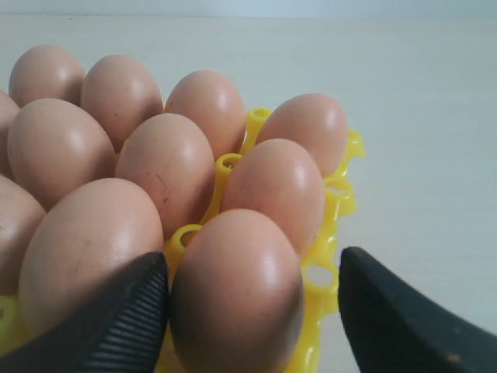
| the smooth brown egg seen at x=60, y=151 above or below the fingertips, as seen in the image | above |
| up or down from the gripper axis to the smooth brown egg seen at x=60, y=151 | up |
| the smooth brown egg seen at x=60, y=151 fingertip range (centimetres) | 9.6 |
